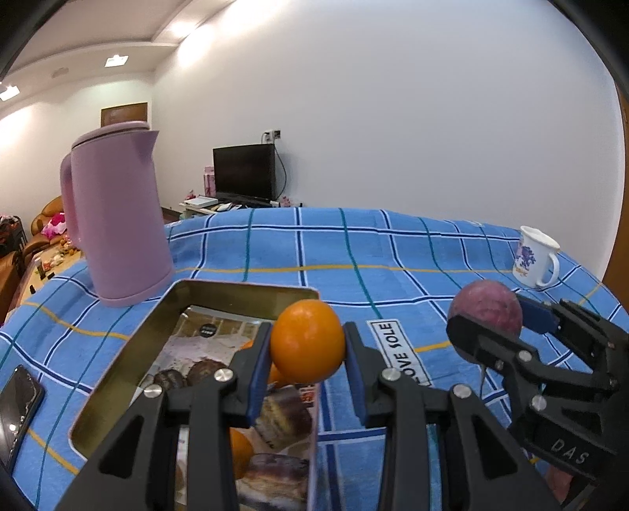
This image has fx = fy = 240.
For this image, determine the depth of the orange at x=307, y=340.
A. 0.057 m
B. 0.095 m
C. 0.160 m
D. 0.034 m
B.
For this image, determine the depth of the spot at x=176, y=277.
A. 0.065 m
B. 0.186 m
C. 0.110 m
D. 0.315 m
D.
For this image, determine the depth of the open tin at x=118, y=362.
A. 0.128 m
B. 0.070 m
A.
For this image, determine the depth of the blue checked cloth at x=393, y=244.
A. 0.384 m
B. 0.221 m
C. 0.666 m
A.
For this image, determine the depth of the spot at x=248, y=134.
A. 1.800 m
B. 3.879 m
A.
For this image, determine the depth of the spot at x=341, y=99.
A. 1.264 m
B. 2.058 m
A.
